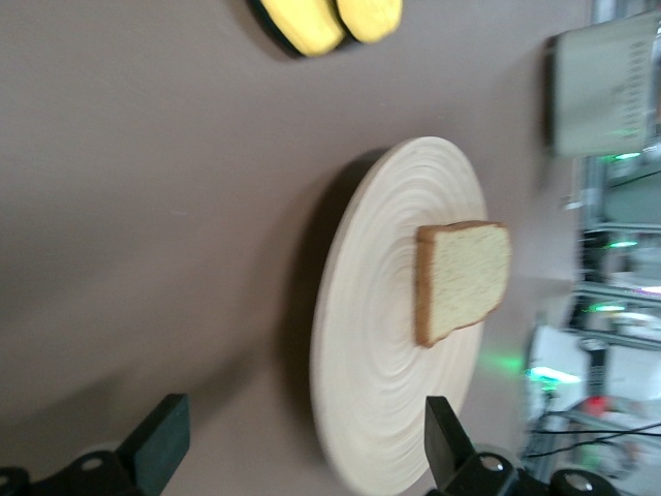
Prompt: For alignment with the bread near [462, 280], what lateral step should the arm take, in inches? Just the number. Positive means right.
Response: 5.3

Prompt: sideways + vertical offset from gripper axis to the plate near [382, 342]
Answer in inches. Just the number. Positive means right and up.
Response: 2.0, -1.0

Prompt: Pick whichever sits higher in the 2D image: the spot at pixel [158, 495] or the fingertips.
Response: the fingertips

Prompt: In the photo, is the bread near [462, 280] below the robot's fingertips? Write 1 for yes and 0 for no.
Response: 0

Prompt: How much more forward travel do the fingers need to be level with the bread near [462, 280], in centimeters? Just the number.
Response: 22.9

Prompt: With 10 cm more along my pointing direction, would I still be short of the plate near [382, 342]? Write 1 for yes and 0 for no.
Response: 1

